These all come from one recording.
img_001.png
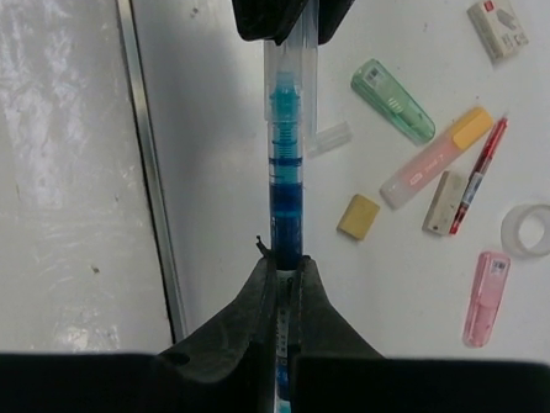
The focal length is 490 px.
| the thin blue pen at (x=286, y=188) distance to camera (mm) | 137 |
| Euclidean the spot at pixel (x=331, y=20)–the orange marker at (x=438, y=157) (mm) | 295 |
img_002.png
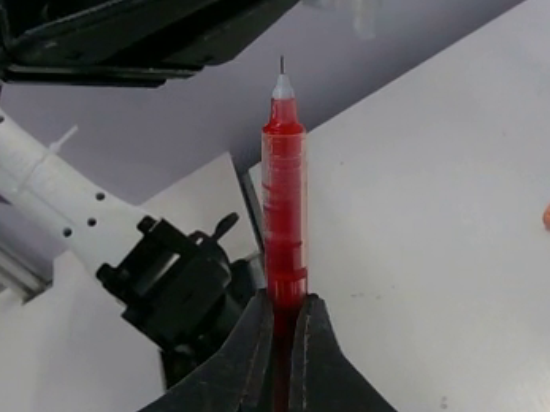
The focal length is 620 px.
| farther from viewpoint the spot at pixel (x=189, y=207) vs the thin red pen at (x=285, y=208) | spot at pixel (x=189, y=207) |
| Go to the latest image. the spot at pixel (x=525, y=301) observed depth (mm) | 444 |
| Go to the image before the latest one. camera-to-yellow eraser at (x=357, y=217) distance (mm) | 390 |
